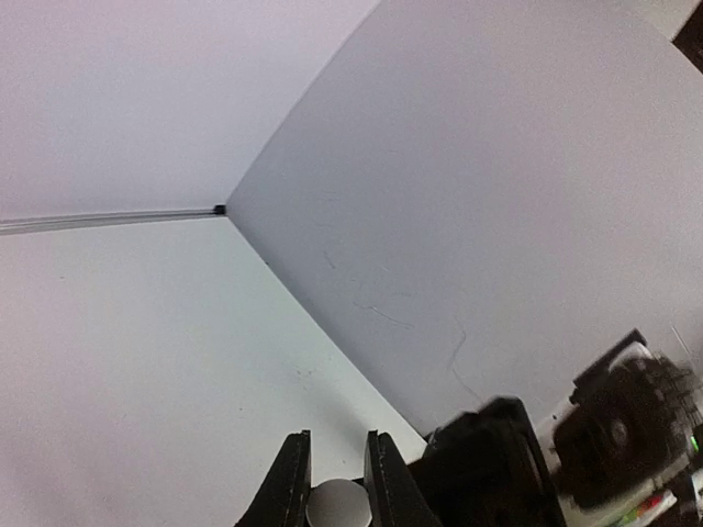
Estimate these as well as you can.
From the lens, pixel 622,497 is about 71mm away.
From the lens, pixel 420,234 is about 730mm away.
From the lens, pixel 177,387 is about 466mm away.
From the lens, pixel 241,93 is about 664mm away.
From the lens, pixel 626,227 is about 555mm away.
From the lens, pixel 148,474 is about 344mm away.
